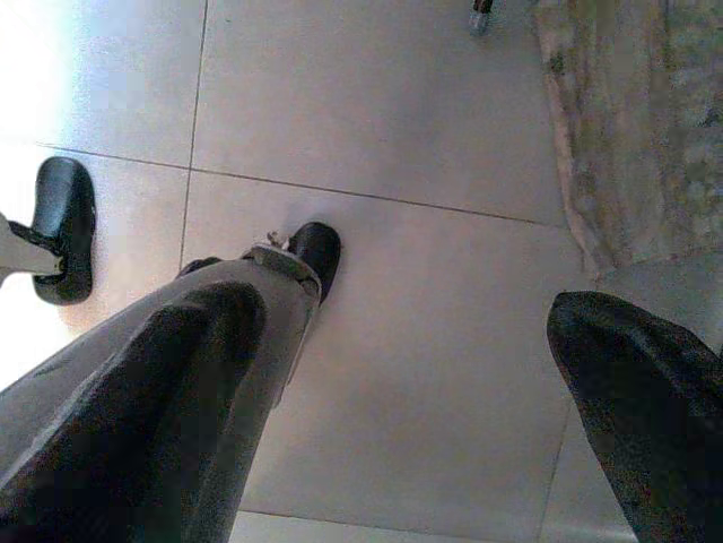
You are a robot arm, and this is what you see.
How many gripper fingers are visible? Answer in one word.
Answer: Two
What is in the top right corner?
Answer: A patterned piece of fabric
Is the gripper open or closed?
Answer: The gripper is open.
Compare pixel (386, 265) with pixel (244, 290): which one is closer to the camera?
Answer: Between pixel (386, 265) and pixel (244, 290), the lens is nearest to pixel (244, 290).
